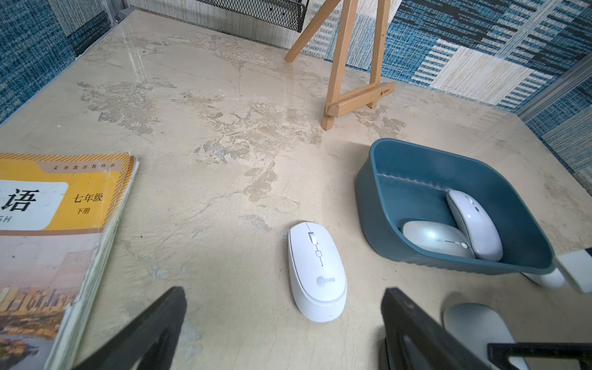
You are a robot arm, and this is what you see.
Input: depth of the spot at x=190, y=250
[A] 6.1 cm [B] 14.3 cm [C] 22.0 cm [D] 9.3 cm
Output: C
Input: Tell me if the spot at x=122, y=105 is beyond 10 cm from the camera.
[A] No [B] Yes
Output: B
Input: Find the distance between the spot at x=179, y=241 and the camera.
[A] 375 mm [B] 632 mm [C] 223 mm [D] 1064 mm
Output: C
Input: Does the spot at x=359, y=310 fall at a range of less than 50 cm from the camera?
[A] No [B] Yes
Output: B
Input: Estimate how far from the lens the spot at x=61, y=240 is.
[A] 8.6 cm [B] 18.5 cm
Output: B
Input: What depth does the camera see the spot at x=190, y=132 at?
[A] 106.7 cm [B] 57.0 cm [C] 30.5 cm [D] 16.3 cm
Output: C
